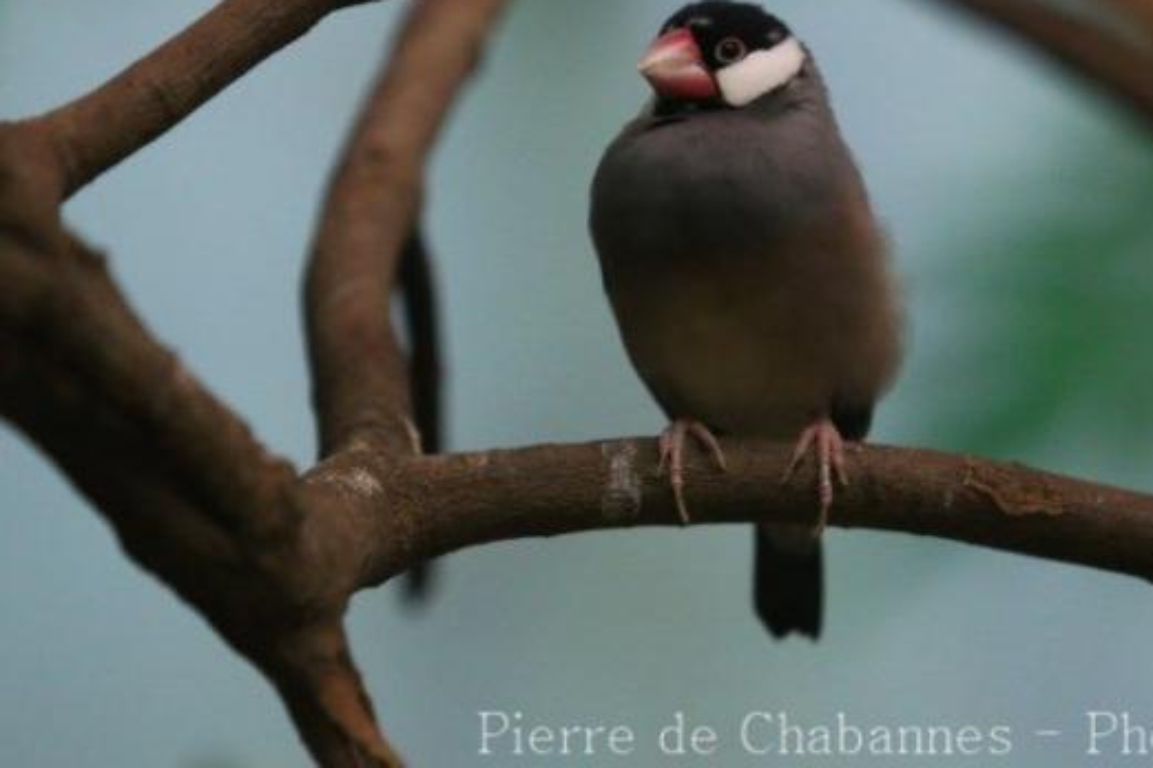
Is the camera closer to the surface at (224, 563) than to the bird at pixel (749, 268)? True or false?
true
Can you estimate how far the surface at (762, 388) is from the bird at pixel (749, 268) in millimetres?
31
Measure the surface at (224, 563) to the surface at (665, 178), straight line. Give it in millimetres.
178
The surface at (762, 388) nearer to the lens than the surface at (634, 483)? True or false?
false
